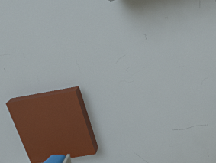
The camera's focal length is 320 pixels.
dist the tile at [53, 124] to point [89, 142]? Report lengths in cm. 2.6
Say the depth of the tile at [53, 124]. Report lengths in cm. 21.6
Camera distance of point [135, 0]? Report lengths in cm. 19.0
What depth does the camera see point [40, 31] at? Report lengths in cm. 20.6
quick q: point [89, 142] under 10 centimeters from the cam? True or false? False
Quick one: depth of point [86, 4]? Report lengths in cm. 19.6
